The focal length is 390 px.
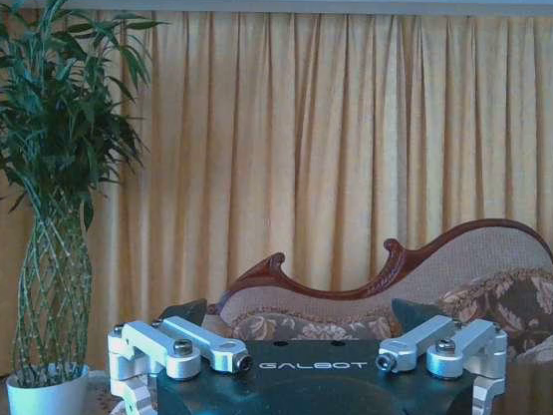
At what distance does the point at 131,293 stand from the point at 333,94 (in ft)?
5.837

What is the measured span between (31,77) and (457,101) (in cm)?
234.4

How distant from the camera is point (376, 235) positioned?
243.2cm

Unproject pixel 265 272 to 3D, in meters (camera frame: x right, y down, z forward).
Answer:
(-0.053, 0.319, 1.913)

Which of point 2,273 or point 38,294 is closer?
point 38,294

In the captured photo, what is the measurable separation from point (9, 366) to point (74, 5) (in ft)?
7.366

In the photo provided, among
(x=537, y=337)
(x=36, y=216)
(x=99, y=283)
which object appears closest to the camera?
(x=537, y=337)

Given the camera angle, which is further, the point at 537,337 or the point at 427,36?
the point at 427,36

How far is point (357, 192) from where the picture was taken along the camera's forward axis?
2445mm

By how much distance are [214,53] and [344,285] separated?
1.669 m

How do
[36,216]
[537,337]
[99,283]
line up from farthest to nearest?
[99,283], [36,216], [537,337]

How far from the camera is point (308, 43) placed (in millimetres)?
2486

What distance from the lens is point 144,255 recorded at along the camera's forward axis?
2.426 metres

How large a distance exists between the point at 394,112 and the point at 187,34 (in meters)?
1.385

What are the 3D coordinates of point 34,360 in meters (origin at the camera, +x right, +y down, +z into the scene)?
(-1.151, 0.728, 1.849)

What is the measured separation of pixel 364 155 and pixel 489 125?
2.740ft

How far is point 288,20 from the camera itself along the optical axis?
248.6 cm

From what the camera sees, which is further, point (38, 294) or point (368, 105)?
point (368, 105)

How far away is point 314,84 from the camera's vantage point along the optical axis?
2.486 meters

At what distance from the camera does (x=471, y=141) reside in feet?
8.129

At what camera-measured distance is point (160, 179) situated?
2.470 metres

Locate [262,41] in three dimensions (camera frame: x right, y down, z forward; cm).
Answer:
(-8.7, -104.7, 249.1)

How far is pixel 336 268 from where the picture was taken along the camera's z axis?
245.6 cm
